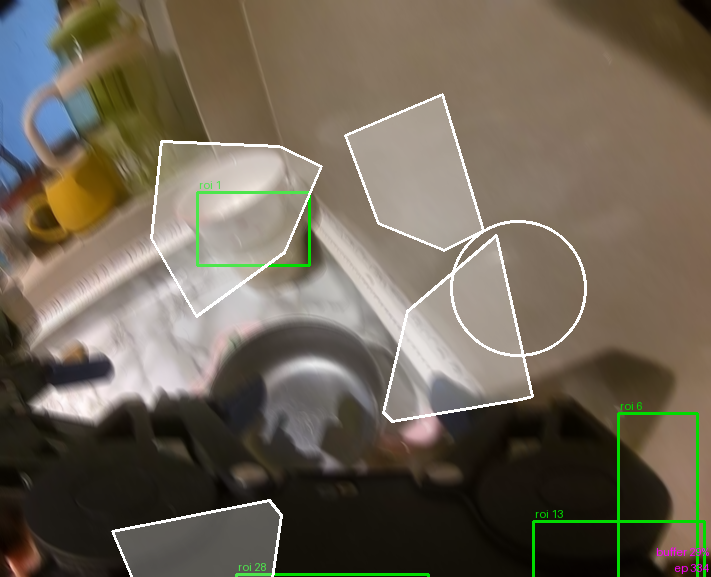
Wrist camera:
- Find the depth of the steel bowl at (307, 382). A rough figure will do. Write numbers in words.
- ten inches
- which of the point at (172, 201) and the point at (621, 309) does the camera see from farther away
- the point at (172, 201)
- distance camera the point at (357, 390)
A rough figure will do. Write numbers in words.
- nine inches
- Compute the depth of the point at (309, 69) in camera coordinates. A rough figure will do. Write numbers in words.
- seven inches
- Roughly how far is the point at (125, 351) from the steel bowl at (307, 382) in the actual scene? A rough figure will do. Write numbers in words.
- ten inches
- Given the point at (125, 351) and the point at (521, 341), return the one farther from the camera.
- the point at (125, 351)
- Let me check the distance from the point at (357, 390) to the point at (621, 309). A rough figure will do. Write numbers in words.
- seven inches
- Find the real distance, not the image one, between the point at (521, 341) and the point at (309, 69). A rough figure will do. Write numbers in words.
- nine inches
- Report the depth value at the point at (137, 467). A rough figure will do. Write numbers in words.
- two inches
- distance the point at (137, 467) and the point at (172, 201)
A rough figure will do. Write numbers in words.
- fourteen inches
